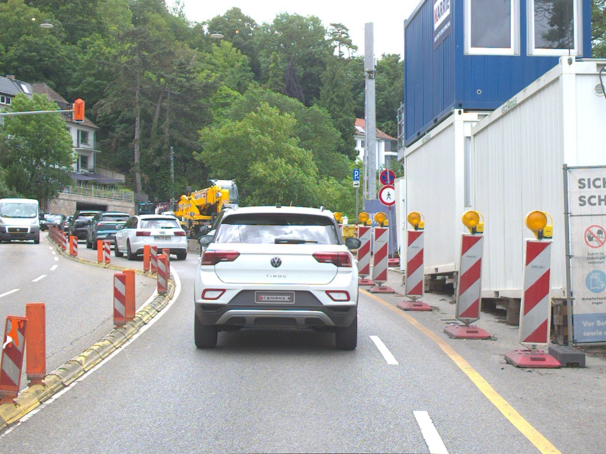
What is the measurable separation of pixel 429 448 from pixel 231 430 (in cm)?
146

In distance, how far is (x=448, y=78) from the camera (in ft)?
80.6

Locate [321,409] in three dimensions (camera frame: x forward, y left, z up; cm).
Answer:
(999, -14, -140)

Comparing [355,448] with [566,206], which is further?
[566,206]

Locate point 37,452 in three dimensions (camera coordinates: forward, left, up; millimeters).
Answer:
(8200, 1673, -1411)

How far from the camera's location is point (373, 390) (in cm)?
1106

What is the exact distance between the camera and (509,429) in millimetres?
9226

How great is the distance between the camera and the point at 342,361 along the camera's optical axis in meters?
13.3

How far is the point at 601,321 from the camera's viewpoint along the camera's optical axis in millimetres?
12962

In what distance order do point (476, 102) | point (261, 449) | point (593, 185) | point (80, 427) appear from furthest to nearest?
point (476, 102) > point (593, 185) > point (80, 427) > point (261, 449)

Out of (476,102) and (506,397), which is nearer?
(506,397)

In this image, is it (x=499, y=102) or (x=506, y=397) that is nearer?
(x=506, y=397)

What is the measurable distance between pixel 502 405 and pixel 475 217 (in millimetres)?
12152

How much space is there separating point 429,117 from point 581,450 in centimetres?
1876

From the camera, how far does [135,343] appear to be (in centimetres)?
1481

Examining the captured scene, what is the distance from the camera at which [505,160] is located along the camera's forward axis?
19.1 meters

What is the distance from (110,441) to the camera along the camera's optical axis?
8.58 m

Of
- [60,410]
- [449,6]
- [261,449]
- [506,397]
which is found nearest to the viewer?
[261,449]

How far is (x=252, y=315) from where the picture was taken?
42.7ft

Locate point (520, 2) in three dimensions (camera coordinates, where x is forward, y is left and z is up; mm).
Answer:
(26221, -4403, 4534)

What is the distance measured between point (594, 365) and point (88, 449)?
604cm

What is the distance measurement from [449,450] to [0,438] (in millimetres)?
2927

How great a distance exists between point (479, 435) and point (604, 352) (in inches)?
234
